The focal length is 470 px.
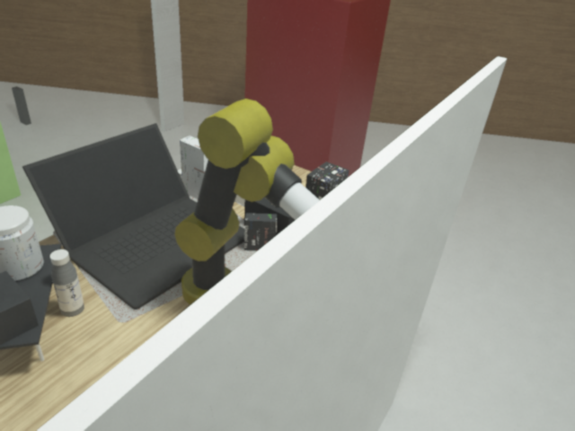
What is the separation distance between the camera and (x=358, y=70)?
2.327 m

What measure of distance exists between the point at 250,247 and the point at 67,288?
40.9 cm

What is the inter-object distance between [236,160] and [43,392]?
0.500 meters

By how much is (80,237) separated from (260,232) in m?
0.410

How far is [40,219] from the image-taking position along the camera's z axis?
2.547 meters

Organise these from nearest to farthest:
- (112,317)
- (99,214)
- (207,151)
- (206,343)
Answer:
1. (206,343)
2. (207,151)
3. (112,317)
4. (99,214)

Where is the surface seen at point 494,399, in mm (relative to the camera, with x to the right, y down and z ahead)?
(802, 712, 1807)

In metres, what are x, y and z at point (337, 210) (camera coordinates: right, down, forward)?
(0.051, -0.005, 0.475)

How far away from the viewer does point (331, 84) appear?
87.75 inches

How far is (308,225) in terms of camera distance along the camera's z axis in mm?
441

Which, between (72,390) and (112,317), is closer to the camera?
(72,390)

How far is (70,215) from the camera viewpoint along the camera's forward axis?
1.051 metres

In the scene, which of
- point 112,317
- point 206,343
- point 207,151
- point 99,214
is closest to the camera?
point 206,343

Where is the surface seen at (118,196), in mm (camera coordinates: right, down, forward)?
(-412, -47, 1135)

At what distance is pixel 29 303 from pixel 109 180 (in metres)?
0.432

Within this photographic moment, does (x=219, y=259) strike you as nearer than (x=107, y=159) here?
Yes

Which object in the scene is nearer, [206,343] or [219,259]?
[206,343]

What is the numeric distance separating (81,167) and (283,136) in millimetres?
1543

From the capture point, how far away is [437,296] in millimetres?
2271

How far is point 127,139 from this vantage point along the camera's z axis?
46.09 inches

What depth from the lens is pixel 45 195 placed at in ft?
3.346

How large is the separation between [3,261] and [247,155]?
1.619 ft

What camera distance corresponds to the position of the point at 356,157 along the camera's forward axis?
275.6 centimetres
